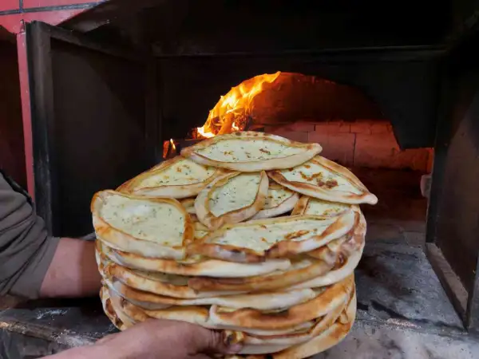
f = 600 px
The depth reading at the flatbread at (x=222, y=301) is 751 mm.
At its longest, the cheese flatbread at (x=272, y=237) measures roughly 221 mm.
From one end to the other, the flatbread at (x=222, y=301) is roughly 260 mm.
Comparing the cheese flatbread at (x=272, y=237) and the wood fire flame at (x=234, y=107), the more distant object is the wood fire flame.
